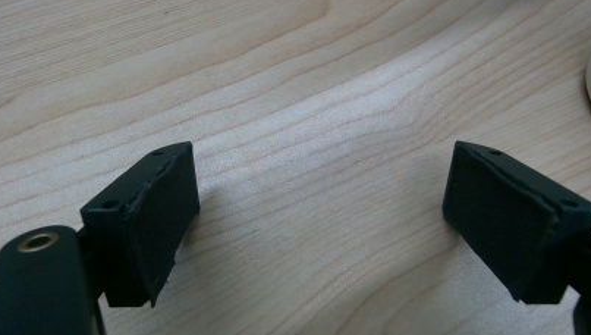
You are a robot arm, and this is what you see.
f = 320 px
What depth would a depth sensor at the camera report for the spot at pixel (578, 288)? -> 5.9 centimetres
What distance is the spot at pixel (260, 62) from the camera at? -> 12.3 centimetres
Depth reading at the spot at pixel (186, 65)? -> 12.2 centimetres
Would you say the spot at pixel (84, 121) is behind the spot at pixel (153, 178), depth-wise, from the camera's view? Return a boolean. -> true
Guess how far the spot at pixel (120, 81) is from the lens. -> 11.8 centimetres
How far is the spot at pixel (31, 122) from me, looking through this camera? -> 11.0 centimetres
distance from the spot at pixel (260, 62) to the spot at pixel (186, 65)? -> 2.8 centimetres
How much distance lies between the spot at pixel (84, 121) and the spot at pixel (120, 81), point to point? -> 2.0 centimetres
